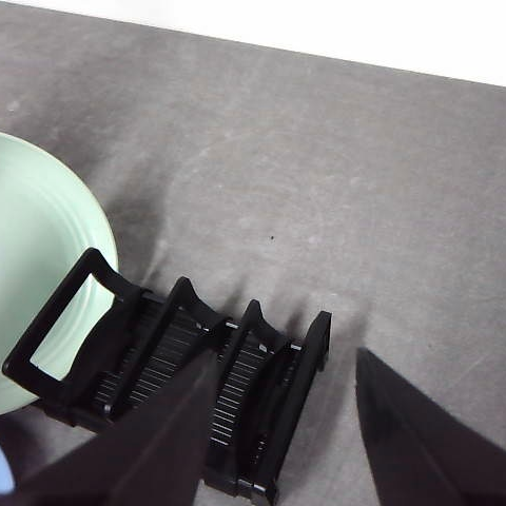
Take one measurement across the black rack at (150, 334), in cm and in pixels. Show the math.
Physical span ≈ 18.8 cm
Edges: (36, 316), (300, 411)
Span in pixels = sqrt((300 - 36)^2 + (411 - 316)^2) = 281 px
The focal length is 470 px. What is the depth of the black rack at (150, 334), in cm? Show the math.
Distance from the camera = focal length * physical span / span in pixels = 470 * 18.8 / 281 = 31.4 cm
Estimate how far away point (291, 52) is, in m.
0.614
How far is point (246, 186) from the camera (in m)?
0.486
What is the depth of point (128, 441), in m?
0.080
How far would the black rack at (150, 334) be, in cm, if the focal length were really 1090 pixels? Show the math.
Distance from the camera = focal length * physical span / span in pixels = 1090 * 18.8 / 281 = 72.9 cm
